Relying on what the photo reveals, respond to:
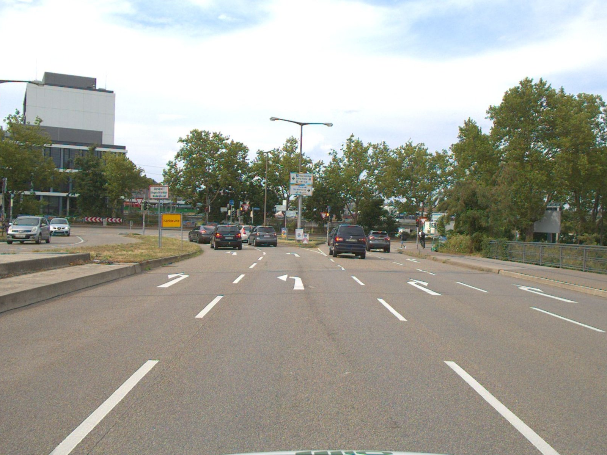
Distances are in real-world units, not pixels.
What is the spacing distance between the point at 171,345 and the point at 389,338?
9.42 ft

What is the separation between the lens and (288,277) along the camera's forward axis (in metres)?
17.5

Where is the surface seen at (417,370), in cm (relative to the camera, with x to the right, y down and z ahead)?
(120, 143, 643)

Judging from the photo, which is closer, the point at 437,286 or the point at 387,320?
the point at 387,320

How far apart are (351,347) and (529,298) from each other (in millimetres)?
8159

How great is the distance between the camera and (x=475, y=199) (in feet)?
137

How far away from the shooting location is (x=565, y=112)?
2988 inches

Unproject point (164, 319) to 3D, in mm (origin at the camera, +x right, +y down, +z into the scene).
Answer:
(-2121, 1338, 9412)

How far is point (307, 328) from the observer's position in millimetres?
8966

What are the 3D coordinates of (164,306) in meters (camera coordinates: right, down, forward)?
(-2.44, 1.33, 10.81)

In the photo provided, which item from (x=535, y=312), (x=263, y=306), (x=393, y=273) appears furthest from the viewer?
(x=393, y=273)

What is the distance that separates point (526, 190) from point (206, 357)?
74.2 m

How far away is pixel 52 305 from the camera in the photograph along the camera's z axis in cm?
1095

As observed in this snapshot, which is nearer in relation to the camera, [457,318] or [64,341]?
[64,341]

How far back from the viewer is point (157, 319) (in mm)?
9466

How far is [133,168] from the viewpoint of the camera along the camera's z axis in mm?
78880

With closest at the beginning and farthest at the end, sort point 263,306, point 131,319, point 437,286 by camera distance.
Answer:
point 131,319, point 263,306, point 437,286

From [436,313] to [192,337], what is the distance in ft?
15.5

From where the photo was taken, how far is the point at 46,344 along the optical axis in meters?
7.36

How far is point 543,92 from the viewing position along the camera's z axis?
7536 centimetres

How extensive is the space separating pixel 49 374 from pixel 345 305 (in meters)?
6.19

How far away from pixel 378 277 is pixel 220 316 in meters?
9.74

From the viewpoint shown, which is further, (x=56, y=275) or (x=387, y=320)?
(x=56, y=275)
